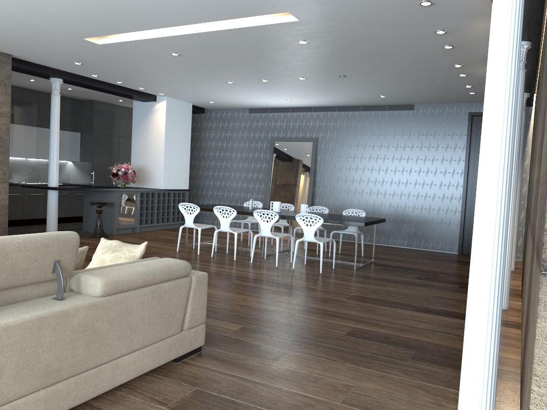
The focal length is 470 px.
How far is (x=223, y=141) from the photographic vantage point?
1201cm

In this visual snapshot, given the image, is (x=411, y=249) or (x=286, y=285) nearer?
(x=286, y=285)

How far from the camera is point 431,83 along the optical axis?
7.73 metres

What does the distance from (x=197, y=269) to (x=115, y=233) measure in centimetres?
376

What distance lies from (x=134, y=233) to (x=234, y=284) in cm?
499

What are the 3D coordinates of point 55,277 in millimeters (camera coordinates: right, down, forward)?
(-1179, 391, 2560)

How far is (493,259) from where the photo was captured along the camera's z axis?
2.54 metres

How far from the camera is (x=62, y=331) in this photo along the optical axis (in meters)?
2.36

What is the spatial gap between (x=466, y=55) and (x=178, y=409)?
17.9 ft

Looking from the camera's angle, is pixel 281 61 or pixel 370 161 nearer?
pixel 281 61

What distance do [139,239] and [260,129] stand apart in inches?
164

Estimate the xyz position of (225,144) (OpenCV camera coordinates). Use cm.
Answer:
(-121, -153, 1199)

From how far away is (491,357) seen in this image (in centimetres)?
257

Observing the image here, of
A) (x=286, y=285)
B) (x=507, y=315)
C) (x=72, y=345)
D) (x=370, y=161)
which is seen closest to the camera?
(x=72, y=345)

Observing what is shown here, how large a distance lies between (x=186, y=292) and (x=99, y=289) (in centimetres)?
76

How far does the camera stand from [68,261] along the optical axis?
2.59 m

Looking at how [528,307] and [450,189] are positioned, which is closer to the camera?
[528,307]

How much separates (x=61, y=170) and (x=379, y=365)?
10.6 m

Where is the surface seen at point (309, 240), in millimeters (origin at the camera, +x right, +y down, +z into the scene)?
(517, 510, 6797)

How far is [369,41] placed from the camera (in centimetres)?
568

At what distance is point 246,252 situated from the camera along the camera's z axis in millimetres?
8235

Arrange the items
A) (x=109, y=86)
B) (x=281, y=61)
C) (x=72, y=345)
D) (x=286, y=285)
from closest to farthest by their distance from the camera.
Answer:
1. (x=72, y=345)
2. (x=286, y=285)
3. (x=281, y=61)
4. (x=109, y=86)

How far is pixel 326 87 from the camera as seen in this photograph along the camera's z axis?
8.59 metres
